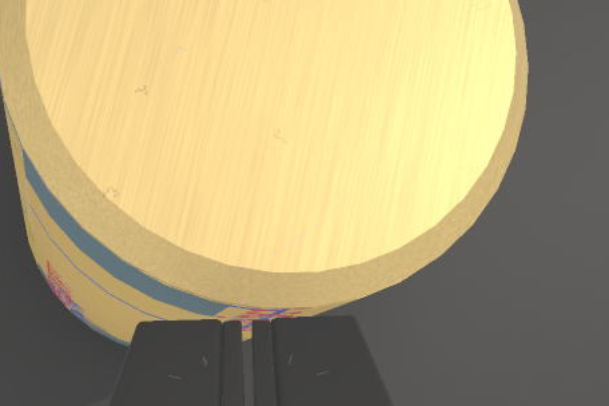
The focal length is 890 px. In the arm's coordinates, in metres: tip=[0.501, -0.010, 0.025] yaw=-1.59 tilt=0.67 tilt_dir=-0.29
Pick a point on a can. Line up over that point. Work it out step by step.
Can: pixel (253, 110)
Going straight down, the gripper lands at: (149, 391)
Gap right in the image ≈ 0.003 m
Gap up in the image ≈ 0.034 m
Image right, in the arm's axes = (cos(yaw), sin(yaw)) = (cos(-1.59), sin(-1.59)) = (-0.019, -1.000)
Image up, in the arm's axes = (-sin(yaw), cos(yaw)) = (1.000, -0.019)
Move = gap right × image right + gap up × image up = 0.003 × (-0.019, -1.000) + 0.034 × (1.000, -0.019) = (0.034, -0.004) m
Target = tip + move = (0.501, -0.010) + (0.034, -0.004) = (0.535, -0.014) m
Distance to move = √(0.034² + (-0.004)²) = 0.034 m
Lined up before the move (within 0.02 m)? 0.034 ≥ 0.02, so no
